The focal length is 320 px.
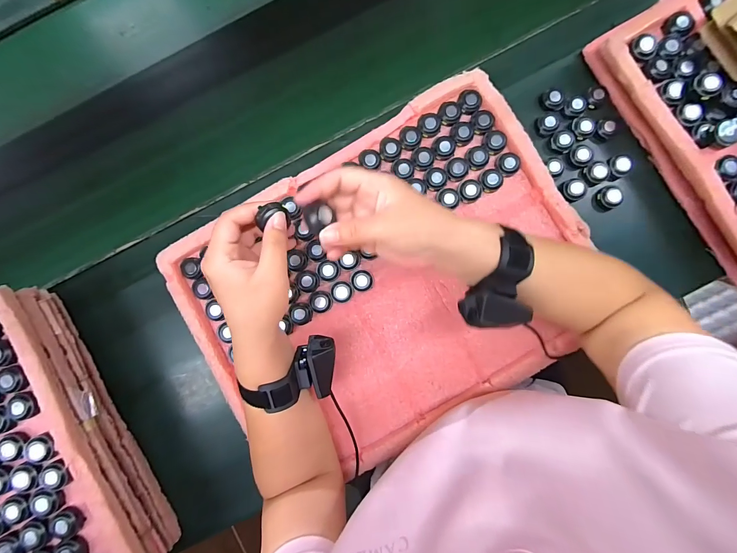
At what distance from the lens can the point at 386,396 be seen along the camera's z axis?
42.2 cm

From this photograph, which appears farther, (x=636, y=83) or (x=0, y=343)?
(x=636, y=83)

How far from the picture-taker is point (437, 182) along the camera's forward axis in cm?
42.1

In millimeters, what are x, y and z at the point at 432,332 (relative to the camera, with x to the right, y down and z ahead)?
(84, 73, 425)

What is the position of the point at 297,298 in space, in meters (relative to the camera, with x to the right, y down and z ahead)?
(-0.094, 0.029, 0.422)

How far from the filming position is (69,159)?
0.496 m

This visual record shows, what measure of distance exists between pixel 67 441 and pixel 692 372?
58.4 cm

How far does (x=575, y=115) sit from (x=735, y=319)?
800 millimetres

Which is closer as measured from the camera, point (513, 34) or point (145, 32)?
point (513, 34)

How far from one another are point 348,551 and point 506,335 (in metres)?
0.291

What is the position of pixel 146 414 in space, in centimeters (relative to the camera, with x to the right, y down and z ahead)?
(-31.2, 19.4, 45.2)

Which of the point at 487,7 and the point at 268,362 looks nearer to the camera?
the point at 268,362

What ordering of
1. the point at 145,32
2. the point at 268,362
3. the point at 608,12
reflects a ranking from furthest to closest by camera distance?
the point at 145,32, the point at 608,12, the point at 268,362

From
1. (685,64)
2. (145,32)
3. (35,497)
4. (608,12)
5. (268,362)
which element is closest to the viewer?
(268,362)

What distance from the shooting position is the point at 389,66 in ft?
1.550

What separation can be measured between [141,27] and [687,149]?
80.6cm

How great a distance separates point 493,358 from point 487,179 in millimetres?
234

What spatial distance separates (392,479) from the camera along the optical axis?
0.317 metres

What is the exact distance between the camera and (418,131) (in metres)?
0.429

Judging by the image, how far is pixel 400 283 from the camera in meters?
0.427

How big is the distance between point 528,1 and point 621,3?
0.399 ft

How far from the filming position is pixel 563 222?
1.354ft

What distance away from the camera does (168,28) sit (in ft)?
1.740
